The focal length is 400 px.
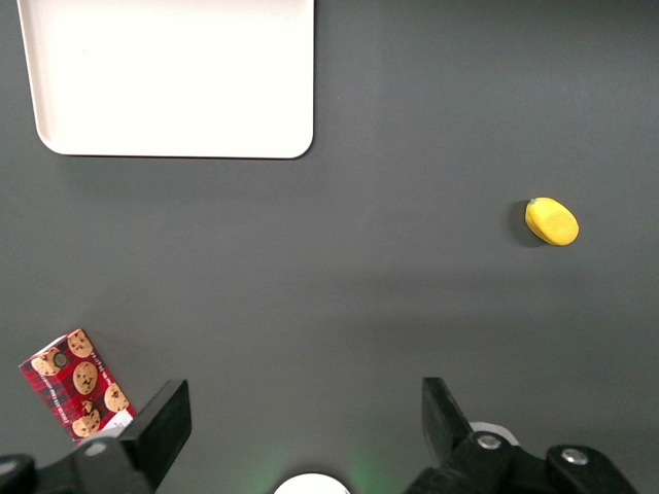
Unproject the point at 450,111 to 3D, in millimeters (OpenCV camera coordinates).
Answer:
(169, -202, 570)

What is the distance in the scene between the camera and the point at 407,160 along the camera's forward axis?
584 mm

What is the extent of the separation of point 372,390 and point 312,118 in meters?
0.441

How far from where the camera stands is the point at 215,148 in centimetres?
58.6

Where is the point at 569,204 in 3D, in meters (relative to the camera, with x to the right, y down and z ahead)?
(0.357, -0.072, 0.597)

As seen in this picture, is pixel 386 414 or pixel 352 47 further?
pixel 386 414

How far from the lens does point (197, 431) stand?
0.676 metres

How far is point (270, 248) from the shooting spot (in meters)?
0.613

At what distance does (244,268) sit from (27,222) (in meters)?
0.329

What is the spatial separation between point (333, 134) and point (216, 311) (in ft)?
1.074

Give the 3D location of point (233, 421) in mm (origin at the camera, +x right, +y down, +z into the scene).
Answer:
(-168, 286, 673)

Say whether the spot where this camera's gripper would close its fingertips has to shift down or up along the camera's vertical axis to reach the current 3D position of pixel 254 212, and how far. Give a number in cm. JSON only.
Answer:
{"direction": "up", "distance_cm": 11.2}

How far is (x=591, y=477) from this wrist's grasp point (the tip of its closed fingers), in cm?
10.3

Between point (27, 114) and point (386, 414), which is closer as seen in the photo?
point (27, 114)

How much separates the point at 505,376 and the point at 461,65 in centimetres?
48.8

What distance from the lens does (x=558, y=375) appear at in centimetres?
65.5

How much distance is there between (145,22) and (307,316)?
1.569ft

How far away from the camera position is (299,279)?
0.624 metres

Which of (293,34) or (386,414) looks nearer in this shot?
(293,34)

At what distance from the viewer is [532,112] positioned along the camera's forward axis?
570 millimetres

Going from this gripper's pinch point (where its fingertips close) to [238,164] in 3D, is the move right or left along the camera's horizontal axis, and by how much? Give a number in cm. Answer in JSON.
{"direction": "left", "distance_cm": 12.5}

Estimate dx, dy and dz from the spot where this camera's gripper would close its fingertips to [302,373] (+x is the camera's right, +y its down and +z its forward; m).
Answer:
(-0.037, 0.146, 0.493)

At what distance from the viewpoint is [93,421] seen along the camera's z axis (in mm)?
605

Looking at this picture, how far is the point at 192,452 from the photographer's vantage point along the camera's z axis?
0.685m
